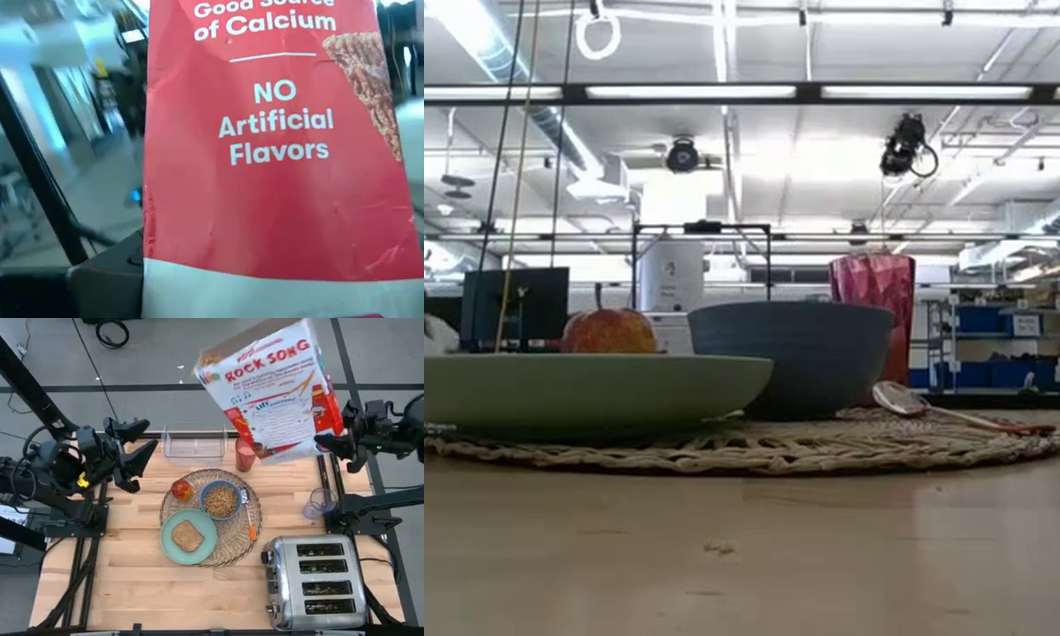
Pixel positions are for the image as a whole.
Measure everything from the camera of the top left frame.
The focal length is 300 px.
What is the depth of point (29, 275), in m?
0.035
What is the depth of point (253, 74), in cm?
6.5
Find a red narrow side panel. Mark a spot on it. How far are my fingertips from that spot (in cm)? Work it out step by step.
Where the fingertips would meet: pixel (271, 204), depth: about 10.9 cm
Red narrow side panel: pixel (283, 170), depth: about 6.0 cm
Ahead = object depth - fingertip depth = 6.0 - 10.9 = -4.9 cm
Right of the fingertips: about -0.2 cm
Down from the fingertips: about -1.5 cm
Distance = sqrt(ahead^2 + right^2 + down^2) = sqrt((-4.9)^2 + (-0.2)^2 + (-1.5)^2) = 5.1 cm
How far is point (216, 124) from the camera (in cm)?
6.3
